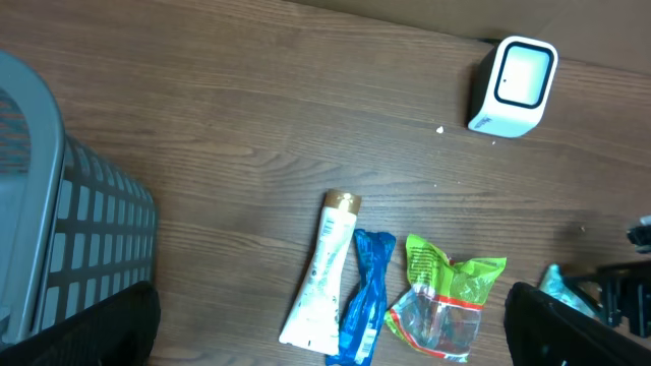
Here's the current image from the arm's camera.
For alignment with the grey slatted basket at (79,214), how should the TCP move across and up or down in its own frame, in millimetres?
left: 187, down: 57
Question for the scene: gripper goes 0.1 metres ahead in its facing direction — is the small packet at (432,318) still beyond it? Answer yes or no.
yes
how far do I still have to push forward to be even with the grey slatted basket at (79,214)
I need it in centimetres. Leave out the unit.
14.1
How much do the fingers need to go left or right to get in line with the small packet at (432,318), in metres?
right: 0.135
